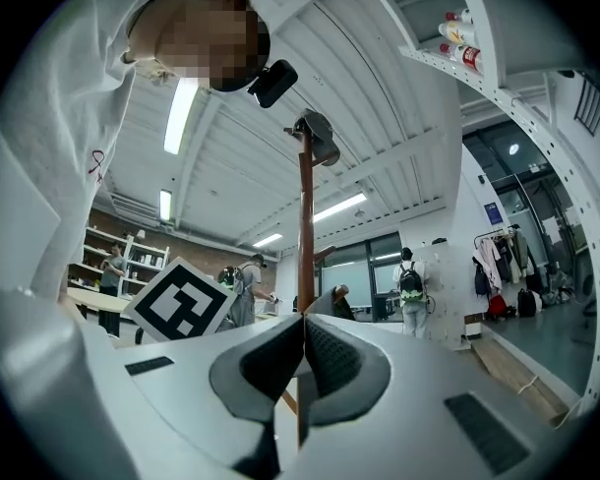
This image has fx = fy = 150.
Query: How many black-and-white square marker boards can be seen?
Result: There is one black-and-white marker board.
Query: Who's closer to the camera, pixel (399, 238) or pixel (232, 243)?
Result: pixel (399, 238)
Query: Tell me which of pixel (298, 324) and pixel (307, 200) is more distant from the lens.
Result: pixel (307, 200)
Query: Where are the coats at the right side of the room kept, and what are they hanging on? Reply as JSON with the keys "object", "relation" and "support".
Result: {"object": "coats", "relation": "on", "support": "clothes rack"}
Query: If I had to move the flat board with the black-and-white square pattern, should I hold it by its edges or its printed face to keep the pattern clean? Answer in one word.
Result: Edges
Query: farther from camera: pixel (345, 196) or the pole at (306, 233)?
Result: pixel (345, 196)
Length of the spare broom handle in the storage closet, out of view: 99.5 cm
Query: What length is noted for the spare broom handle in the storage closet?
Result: The spare broom handle is noted as 99.5 cm long.
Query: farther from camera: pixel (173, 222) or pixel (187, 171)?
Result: pixel (173, 222)
